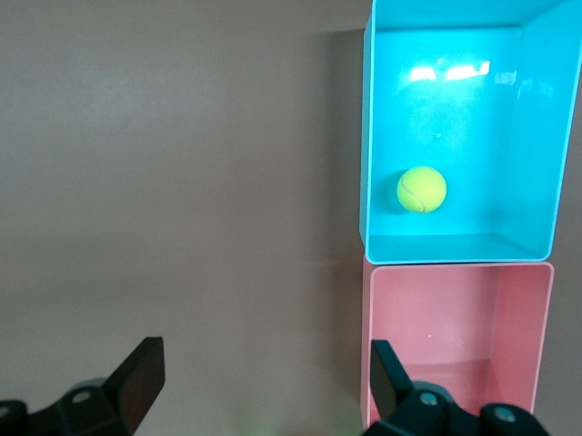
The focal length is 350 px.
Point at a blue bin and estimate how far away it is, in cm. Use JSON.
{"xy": [471, 81], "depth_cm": 49.7}
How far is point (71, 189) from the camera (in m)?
0.532
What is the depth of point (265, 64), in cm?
49.2
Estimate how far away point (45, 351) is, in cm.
59.2
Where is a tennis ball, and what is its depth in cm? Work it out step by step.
Position in the image: (421, 191)
Endpoints: (421, 166), (421, 213)
Apparent size = 213 − 166 = 47 px
Actual size ≈ 6.3 cm
Distance = focal length × actual size ÷ apparent size = 350 × 6.3 ÷ 47 = 46.9 cm
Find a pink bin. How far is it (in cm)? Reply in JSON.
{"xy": [464, 326], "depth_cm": 58.0}
